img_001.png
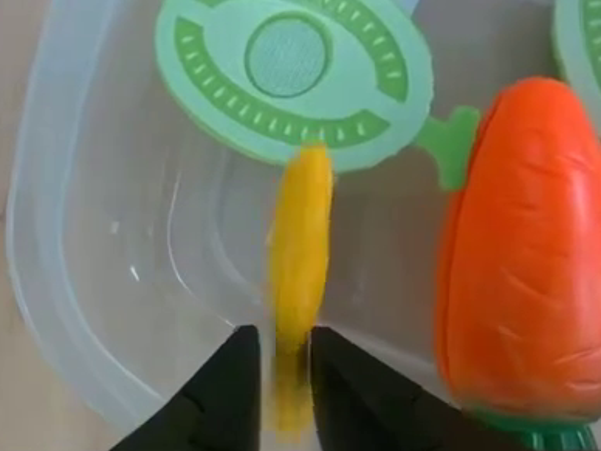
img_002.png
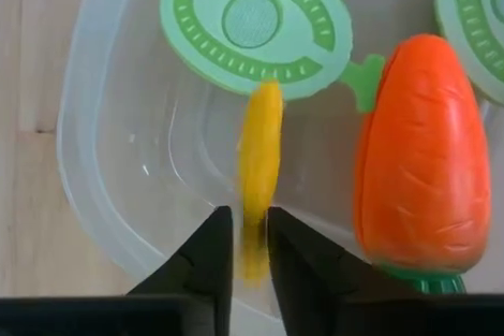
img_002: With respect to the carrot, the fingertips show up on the left side of the frame.
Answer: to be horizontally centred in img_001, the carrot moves left.
